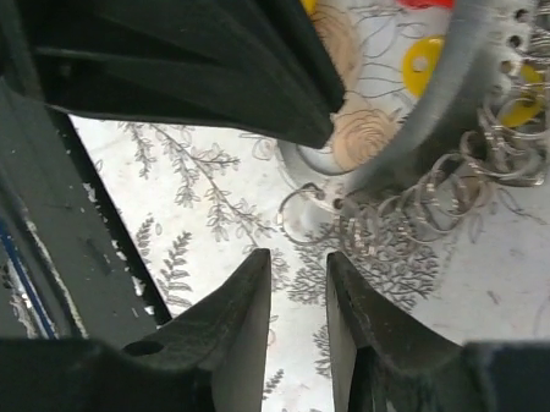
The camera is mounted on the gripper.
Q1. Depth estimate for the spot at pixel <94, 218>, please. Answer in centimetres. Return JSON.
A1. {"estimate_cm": 23.0}

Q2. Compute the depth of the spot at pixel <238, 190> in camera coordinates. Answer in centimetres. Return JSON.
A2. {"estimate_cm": 20.2}

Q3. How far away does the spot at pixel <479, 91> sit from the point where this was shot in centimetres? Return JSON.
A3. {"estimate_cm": 15.7}

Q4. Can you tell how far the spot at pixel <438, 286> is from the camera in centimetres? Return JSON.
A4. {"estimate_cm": 17.5}

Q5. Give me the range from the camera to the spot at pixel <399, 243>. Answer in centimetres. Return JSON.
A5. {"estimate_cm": 17.9}

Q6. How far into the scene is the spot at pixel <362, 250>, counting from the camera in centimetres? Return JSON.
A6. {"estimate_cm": 18.4}

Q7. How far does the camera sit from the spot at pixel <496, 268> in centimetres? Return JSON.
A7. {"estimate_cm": 16.6}

